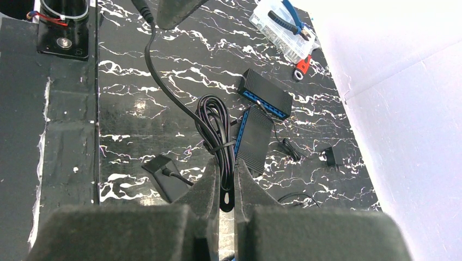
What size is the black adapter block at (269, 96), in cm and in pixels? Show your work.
Real size ≈ 14.5 cm
Edges: (242, 79), (291, 111)
Size in pixels = √((291 - 242)² + (111 - 79)²) = 59 px
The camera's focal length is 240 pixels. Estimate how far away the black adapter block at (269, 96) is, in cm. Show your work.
Depth = focal length · real size / size in pixels = 240 · 14.5 / 59 = 59.0 cm
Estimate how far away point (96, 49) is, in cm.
42.0
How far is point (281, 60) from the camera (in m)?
0.686
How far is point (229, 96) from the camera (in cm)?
53.3
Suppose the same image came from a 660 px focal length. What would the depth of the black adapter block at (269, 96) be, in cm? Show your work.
Depth = focal length · real size / size in pixels = 660 · 14.5 / 59 = 162.2 cm
